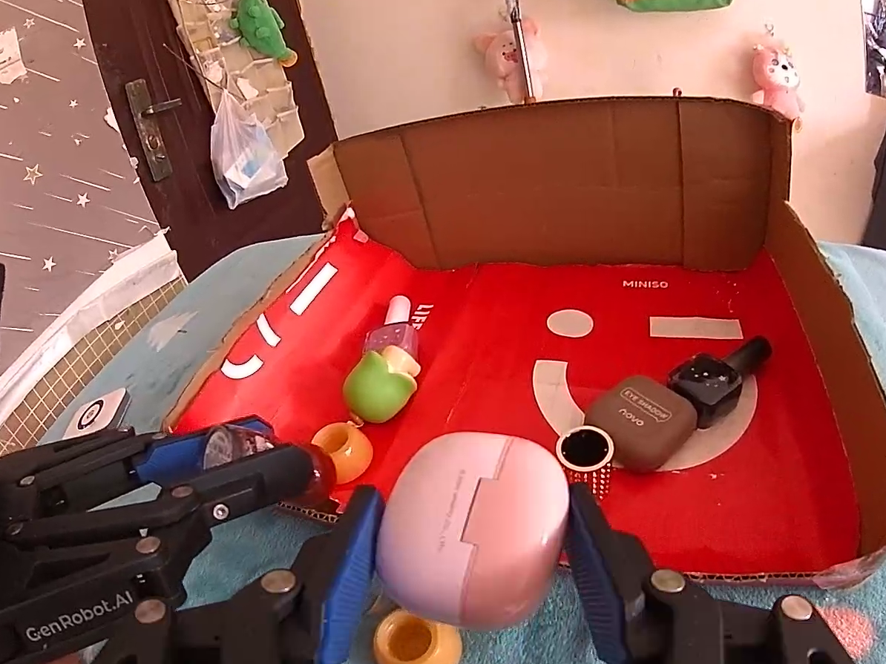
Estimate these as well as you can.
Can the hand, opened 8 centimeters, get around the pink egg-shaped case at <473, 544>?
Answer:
yes
